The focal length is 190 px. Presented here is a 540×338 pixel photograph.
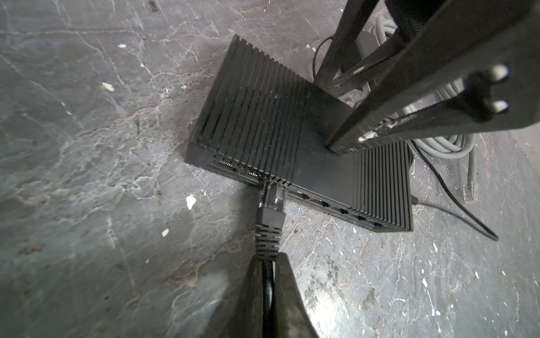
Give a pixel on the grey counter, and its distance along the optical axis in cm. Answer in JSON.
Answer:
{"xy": [88, 175], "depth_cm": 8.3}

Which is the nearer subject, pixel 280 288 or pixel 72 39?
pixel 280 288

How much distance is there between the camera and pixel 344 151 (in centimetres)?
11.0

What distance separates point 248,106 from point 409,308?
171mm

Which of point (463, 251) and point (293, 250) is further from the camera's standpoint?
point (463, 251)

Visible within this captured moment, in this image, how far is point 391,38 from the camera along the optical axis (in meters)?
0.119

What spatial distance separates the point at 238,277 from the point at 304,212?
5.3cm

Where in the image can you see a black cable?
(267, 284)

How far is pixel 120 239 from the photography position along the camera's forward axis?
80 millimetres

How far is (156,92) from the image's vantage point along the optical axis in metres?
0.107

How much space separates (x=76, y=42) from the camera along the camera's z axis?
0.097 m

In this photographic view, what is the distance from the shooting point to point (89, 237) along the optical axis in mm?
77

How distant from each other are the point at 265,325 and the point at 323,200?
0.059m

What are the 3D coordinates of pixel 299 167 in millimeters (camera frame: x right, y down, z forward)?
(16, 3, 99)

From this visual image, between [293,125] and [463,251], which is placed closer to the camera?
[293,125]

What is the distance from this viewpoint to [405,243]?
0.154 meters

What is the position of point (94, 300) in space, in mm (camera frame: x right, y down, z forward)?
(-66, 50, 72)

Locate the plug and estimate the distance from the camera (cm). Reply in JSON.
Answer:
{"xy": [273, 198], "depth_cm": 9.6}

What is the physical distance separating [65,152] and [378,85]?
0.135 meters

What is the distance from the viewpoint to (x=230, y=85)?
97 millimetres

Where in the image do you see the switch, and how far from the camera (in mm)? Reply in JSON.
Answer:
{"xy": [278, 117], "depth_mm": 104}
